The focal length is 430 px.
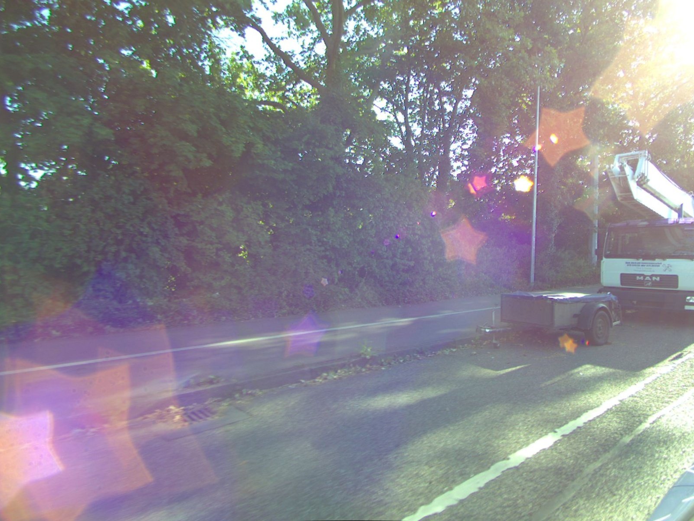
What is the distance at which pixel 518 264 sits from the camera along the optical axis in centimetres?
1649

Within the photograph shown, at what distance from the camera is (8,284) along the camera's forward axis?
21.6ft

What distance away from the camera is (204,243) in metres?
8.46

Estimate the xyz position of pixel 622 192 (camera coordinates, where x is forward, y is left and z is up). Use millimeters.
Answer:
(9015, -5851, 1373)

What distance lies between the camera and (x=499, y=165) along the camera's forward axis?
25.1m

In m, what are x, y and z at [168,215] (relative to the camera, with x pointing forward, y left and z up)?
(8.70, 3.57, 0.87)

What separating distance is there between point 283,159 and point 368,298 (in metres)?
3.86

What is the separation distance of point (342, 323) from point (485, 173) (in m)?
19.4

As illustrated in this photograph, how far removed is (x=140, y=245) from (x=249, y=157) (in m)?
2.93

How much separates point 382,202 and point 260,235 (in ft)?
11.9

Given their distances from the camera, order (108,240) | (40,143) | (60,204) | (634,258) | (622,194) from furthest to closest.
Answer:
(634,258)
(622,194)
(60,204)
(108,240)
(40,143)

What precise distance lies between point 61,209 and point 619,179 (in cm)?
1069

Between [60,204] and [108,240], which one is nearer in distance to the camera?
[108,240]

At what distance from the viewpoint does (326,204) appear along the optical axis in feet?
36.5

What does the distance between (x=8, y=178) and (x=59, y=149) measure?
35.0 inches

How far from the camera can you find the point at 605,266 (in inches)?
423

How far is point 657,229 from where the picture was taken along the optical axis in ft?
36.3

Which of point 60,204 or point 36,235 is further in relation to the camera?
point 60,204

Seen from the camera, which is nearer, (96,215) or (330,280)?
(96,215)

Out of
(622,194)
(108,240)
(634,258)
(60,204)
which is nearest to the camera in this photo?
(108,240)

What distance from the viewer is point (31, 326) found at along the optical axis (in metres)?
6.34

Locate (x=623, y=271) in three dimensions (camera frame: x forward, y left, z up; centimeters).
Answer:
(1041, -677, -26)

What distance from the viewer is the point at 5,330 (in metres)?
6.17
